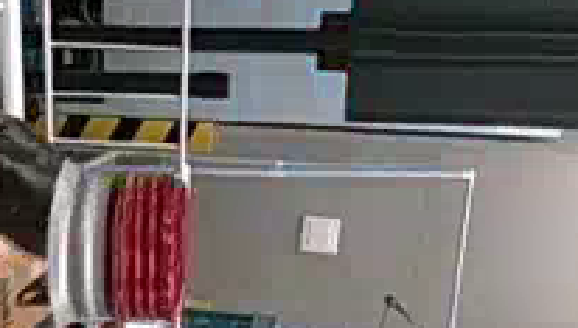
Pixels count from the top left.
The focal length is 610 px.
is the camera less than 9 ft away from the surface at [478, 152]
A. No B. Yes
B
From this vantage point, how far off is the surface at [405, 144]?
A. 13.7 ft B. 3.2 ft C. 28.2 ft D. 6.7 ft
D
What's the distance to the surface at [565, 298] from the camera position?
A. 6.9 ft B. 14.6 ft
A
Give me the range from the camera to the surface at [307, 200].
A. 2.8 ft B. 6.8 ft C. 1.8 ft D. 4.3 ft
B
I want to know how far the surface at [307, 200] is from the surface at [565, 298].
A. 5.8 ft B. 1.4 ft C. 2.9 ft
C
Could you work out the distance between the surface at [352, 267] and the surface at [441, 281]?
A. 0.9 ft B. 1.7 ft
A
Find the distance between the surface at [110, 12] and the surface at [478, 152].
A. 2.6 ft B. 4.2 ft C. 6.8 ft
B
